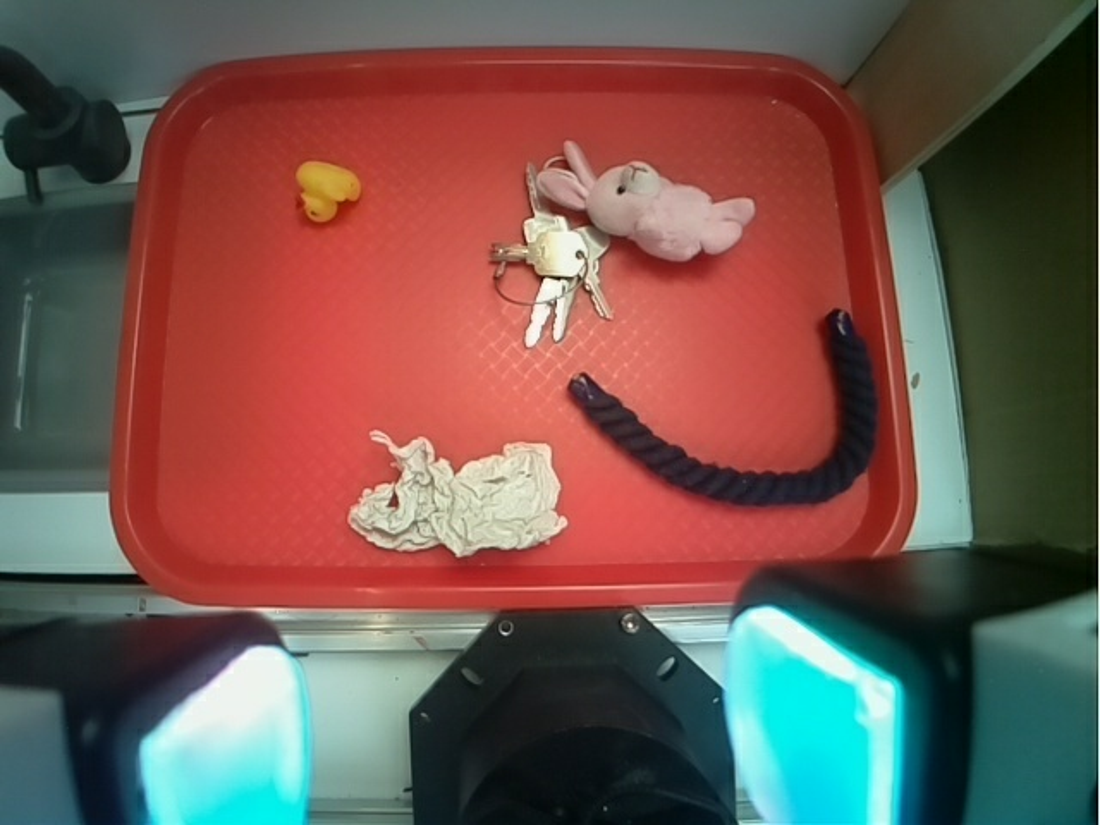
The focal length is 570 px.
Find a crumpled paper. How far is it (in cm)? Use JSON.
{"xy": [461, 502], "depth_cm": 26.0}
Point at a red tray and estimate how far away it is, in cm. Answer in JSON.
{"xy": [226, 446], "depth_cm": 28.7}
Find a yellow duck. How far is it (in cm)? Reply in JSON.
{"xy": [325, 186], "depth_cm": 29.2}
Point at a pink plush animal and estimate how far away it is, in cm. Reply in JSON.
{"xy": [653, 212], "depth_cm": 27.2}
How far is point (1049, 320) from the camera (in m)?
0.253
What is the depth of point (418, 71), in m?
0.308
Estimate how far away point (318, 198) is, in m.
0.295
